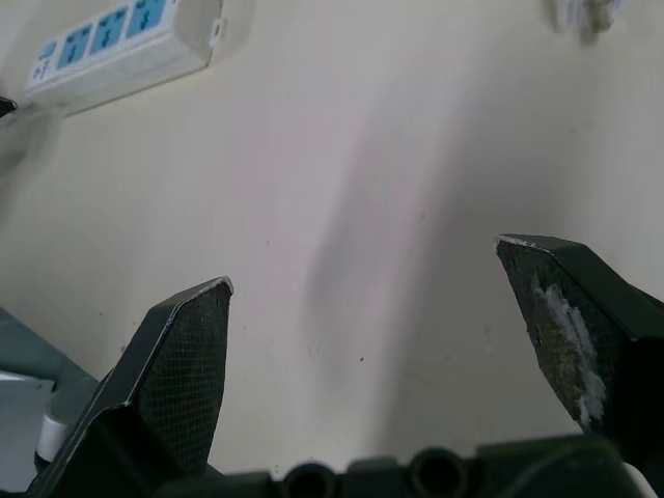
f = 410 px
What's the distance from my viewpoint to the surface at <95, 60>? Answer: About 11.1 inches
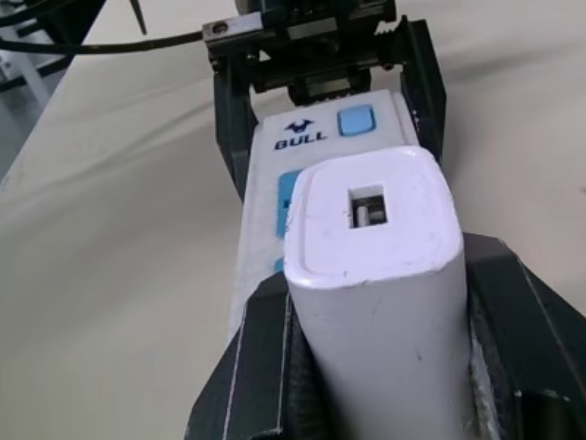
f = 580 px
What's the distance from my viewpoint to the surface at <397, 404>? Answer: About 2.9 inches
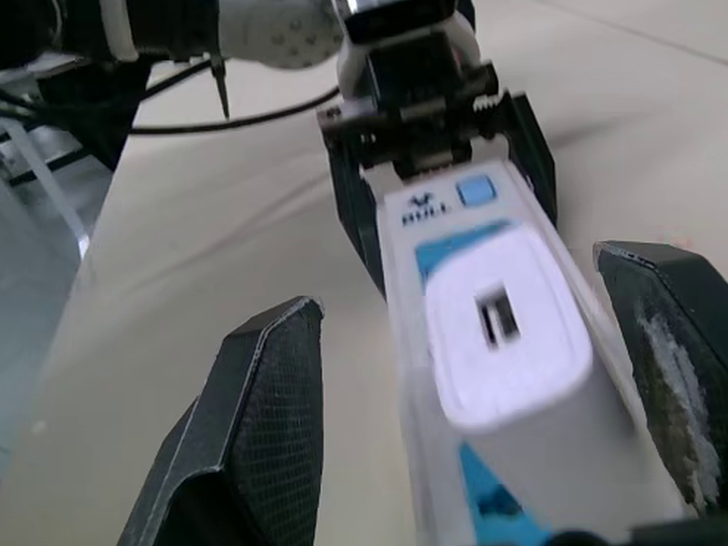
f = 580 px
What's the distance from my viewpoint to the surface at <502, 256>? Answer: About 4.1 inches
